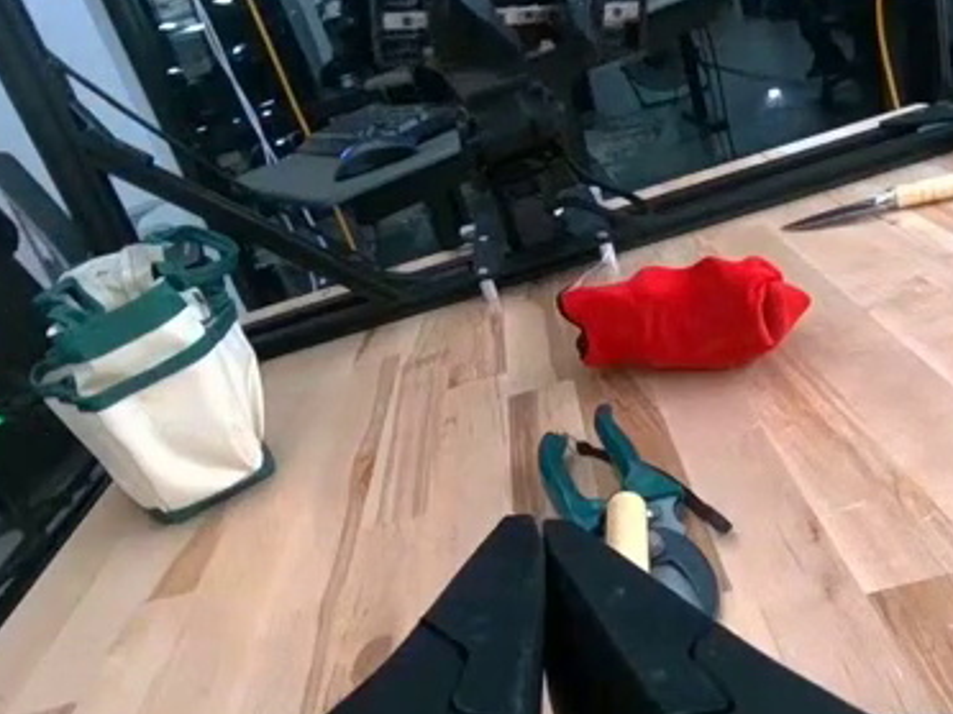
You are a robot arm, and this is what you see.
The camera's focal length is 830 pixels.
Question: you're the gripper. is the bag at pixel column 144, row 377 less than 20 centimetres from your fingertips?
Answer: no

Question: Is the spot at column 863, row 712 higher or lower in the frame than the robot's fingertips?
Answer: lower

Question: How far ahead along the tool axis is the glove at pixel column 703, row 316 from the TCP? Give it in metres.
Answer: 0.361

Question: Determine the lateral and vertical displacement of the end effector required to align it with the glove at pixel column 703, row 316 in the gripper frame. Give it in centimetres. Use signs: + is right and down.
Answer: [+11.9, +6.3]

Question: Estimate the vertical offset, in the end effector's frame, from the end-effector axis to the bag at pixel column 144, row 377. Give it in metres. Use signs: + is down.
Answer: +0.100

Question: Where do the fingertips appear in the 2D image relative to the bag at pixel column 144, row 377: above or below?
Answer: below

